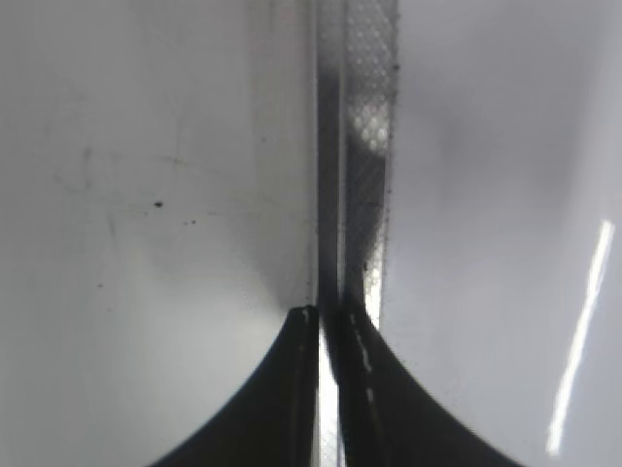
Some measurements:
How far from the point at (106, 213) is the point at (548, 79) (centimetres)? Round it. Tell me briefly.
I'd say 10 cm.
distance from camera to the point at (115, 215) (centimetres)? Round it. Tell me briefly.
11 cm or so.
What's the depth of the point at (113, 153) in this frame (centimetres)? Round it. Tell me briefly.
The depth is 11 cm.
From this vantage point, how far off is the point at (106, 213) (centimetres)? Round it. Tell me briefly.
Somewhere near 11 cm.
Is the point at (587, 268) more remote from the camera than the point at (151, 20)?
yes
